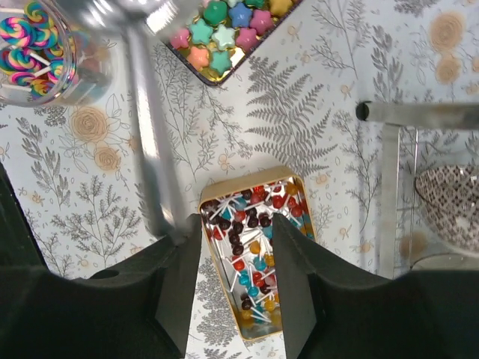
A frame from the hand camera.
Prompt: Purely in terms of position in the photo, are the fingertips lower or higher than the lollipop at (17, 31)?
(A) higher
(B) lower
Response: B

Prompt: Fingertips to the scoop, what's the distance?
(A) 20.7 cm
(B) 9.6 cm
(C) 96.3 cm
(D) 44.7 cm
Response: B

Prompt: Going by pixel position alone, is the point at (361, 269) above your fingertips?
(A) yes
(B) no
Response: B

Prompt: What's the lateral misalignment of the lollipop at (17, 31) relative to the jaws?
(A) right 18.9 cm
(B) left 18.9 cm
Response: B

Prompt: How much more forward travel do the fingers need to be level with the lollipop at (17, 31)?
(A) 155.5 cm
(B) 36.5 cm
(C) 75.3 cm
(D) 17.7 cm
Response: D

